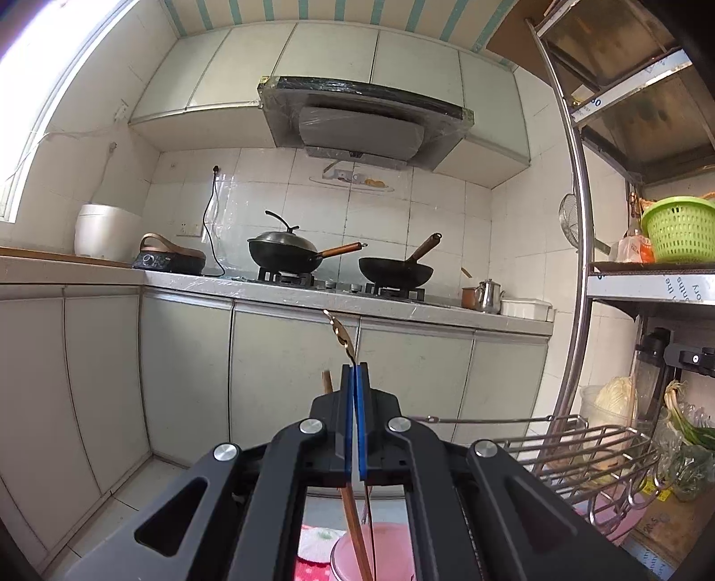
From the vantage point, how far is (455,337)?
2.858 ft

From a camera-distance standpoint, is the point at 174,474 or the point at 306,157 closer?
the point at 174,474

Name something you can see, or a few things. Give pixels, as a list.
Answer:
- wire dish rack (581, 447)
- thin gold-coloured utensil (338, 333)

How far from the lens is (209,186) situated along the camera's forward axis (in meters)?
1.305

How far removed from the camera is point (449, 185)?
56.64 inches

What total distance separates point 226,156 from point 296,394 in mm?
1354

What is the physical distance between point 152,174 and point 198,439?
155.4 cm

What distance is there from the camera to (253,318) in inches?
31.82

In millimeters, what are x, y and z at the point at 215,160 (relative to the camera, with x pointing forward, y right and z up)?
(1300, -816, 829)

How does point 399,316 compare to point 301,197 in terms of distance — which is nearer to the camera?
point 399,316

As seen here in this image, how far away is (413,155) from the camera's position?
1.288 metres

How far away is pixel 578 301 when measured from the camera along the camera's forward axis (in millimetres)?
414

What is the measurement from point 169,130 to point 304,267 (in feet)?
3.737

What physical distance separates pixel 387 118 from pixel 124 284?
1.201 metres

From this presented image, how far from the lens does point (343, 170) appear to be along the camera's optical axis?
4.521 feet

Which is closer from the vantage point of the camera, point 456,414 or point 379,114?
point 456,414

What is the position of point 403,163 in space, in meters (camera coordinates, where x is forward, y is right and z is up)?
(1.383, 0.268, 0.779)

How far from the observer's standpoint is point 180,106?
2.883 ft
